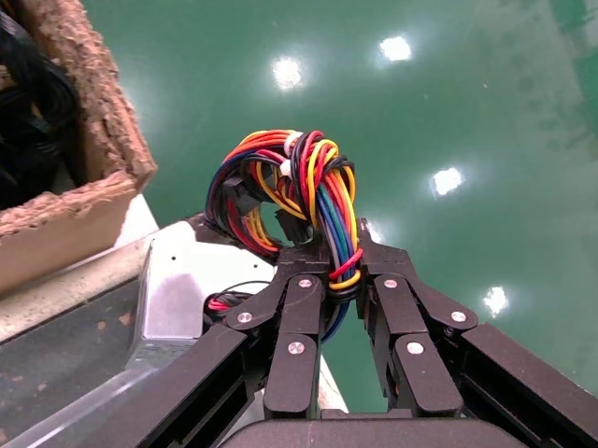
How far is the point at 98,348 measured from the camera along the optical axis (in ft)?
1.183

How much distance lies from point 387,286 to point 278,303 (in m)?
0.031

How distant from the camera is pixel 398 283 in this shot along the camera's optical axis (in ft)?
0.377

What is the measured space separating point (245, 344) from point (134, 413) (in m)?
0.028

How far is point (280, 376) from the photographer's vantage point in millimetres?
81

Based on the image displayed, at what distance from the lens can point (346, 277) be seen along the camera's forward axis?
0.132m

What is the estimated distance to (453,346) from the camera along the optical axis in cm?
9.7

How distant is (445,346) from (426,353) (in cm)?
1.6

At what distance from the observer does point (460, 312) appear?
103 millimetres

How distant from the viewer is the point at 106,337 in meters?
0.364

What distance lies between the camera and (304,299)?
10.8 cm

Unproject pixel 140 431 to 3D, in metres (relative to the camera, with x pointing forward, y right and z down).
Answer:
(0.070, -0.027, 0.036)

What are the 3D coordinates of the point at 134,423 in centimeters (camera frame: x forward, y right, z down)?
(7.2, -2.9, 3.5)

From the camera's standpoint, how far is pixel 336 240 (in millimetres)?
132

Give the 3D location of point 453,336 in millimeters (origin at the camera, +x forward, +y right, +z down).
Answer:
(97, 38, 27)
